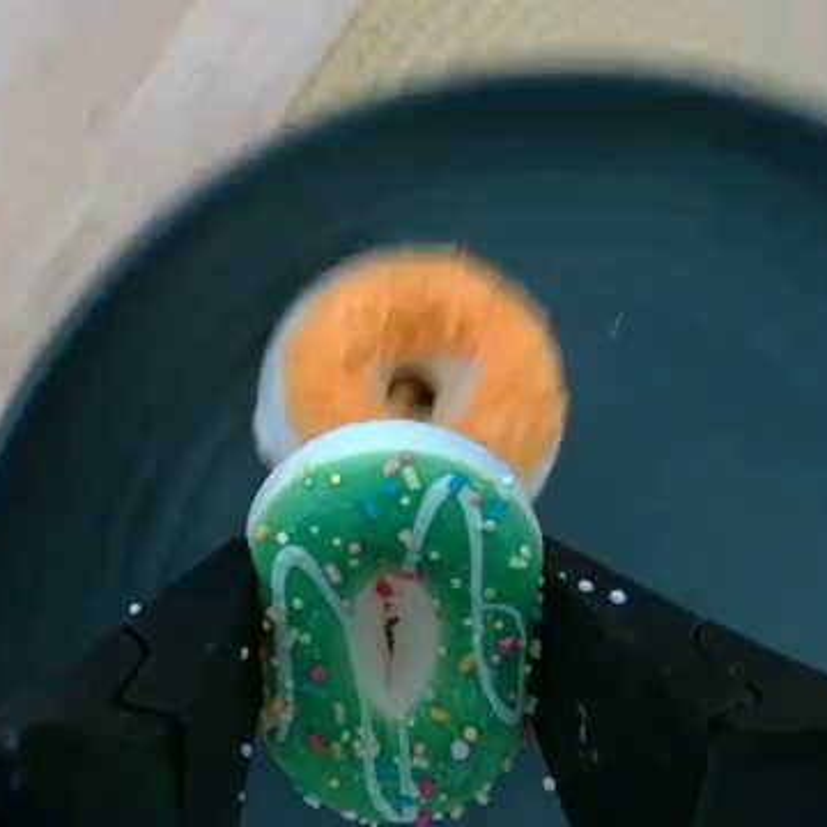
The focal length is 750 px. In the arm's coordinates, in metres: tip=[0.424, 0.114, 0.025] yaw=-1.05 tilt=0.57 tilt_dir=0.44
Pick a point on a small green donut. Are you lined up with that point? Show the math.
Small green donut: pixel (391, 524)
Spot straight below the gripper: (377, 550)
Offset right in the picture ≈ -0.001 m
Offset up in the picture ≈ 0.002 m
Picture right, in the arm's axes = (cos(yaw), sin(yaw)) = (cos(-1.05), sin(-1.05)) = (0.498, -0.867)
Picture up, in the arm's axes = (-sin(yaw), cos(yaw)) = (0.867, 0.498)
Move = offset right × picture right + offset up × picture up = -0.001 × (0.498, -0.867) + 0.002 × (0.867, 0.498) = (0.001, 0.002) m
Target = tip + move = (0.424, 0.114) + (0.001, 0.002) = (0.425, 0.116) m
Distance to move = √(0.001² + 0.002²) = 0.002 m
Lined up (within 0.02 m)? 0.002 < 0.02, so yes
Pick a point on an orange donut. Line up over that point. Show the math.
Orange donut: pixel (412, 341)
Spot straight below the gripper: (377, 550)
Offset right in the picture ≈ 0.006 m
Offset up in the picture ≈ 0.033 m
Picture right, in the arm's axes = (cos(yaw), sin(yaw)) = (cos(-1.05), sin(-1.05)) = (0.498, -0.867)
Picture up, in the arm's axes = (-sin(yaw), cos(yaw)) = (0.867, 0.498)
Move = offset right × picture right + offset up × picture up = 0.006 × (0.498, -0.867) + 0.033 × (0.867, 0.498) = (0.032, 0.011) m
Target = tip + move = (0.424, 0.114) + (0.032, 0.011) = (0.456, 0.125) m
Distance to move = √(0.032² + 0.011²) = 0.034 m
Lined up already (within 0.02 m)? 0.034 ≥ 0.02, so no
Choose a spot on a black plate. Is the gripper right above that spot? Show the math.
Black plate: pixel (791, 295)
Spot straight below the gripper: (377, 550)
Offset right in the picture ≈ 0.075 m
Offset up in the picture ≈ 0.044 m
Picture right, in the arm's axes = (cos(yaw), sin(yaw)) = (cos(-1.05), sin(-1.05)) = (0.498, -0.867)
Picture up, in the arm's axes = (-sin(yaw), cos(yaw)) = (0.867, 0.498)
Move = offset right × picture right + offset up × picture up = 0.075 × (0.498, -0.867) + 0.044 × (0.867, 0.498) = (0.075, -0.043) m
Target = tip + move = (0.424, 0.114) + (0.075, -0.043) = (0.499, 0.071) m
Distance to move = √(0.075² + (-0.043)²) = 0.086 m
Lined up (within 0.02 m)? 0.086 ≥ 0.02, so no
